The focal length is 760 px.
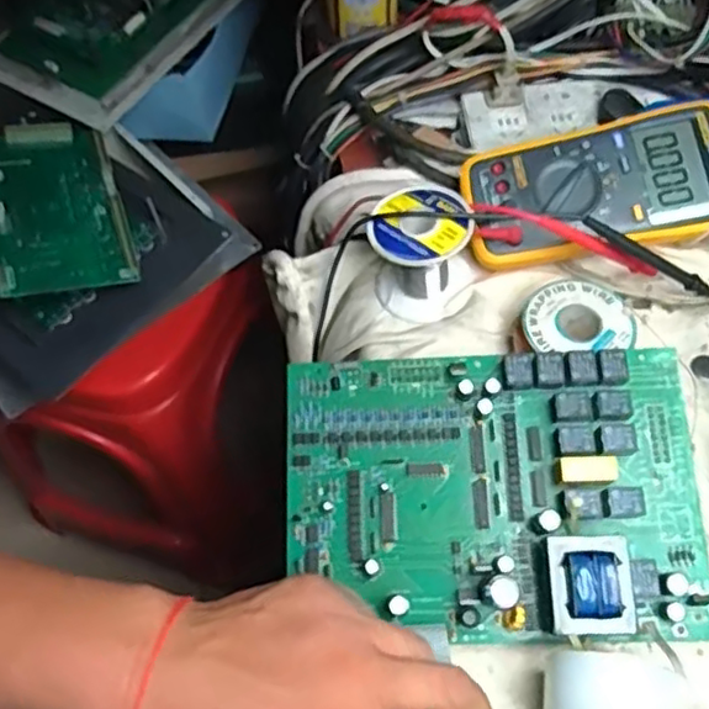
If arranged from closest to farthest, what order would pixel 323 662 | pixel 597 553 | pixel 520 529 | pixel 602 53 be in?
pixel 323 662 < pixel 597 553 < pixel 520 529 < pixel 602 53

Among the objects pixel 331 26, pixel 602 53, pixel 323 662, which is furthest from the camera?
pixel 331 26

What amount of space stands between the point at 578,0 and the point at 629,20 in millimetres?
42

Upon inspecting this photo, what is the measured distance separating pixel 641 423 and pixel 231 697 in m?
0.266

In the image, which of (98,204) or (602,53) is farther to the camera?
(98,204)

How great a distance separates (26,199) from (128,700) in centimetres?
51.7

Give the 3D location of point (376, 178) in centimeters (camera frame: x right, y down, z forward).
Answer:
(1.7, -13.2, 56.6)

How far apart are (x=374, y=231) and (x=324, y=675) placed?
267 millimetres

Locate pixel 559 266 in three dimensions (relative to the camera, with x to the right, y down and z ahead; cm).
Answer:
(14.1, -6.0, 52.4)

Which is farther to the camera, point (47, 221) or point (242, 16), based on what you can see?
point (242, 16)

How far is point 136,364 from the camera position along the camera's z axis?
735 mm

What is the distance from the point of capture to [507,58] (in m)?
0.577

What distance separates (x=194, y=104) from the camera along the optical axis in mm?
816

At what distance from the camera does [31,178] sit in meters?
0.700

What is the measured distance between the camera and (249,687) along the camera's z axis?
0.301 m

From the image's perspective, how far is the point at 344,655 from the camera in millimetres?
307

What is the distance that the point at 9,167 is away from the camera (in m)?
0.699

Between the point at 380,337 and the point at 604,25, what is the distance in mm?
319

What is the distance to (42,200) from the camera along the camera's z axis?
688mm

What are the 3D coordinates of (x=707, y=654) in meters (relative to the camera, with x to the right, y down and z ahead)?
(0.183, 0.156, 0.396)

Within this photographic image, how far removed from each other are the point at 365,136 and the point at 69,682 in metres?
0.456

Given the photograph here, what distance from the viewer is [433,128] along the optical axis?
0.616 m

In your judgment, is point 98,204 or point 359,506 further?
point 98,204
